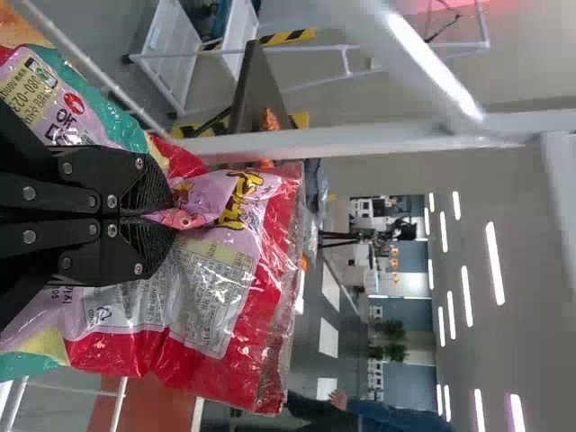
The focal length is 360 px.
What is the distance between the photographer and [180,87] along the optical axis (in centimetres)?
197.5

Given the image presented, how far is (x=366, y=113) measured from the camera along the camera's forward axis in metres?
1.71

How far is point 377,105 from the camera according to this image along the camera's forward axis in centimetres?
170.0

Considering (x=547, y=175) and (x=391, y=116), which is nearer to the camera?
(x=547, y=175)

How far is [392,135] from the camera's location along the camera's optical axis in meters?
0.22

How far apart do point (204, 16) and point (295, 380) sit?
12.097ft

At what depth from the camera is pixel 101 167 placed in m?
0.12

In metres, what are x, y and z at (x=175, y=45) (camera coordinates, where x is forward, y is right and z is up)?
(1.965, -0.652, 0.943)

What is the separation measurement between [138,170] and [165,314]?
63mm

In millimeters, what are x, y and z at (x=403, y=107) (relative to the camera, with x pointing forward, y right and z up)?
(1652, 521, 498)

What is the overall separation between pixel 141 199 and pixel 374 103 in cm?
171.9

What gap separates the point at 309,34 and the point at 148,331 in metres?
2.19

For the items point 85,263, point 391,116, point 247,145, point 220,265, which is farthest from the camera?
point 391,116

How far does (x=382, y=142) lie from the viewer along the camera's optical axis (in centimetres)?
22.0

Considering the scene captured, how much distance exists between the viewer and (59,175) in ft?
0.34

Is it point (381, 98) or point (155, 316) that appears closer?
point (155, 316)

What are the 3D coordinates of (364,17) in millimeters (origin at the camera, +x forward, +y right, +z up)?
(142, 29, 80)

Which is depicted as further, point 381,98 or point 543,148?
point 381,98

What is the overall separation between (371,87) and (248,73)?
2.534 ft

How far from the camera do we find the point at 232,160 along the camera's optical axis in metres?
0.25

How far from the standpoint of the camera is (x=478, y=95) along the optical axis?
156.4 centimetres

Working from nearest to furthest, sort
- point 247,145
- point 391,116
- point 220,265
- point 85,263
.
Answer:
point 85,263, point 220,265, point 247,145, point 391,116

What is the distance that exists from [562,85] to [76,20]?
203.5 centimetres
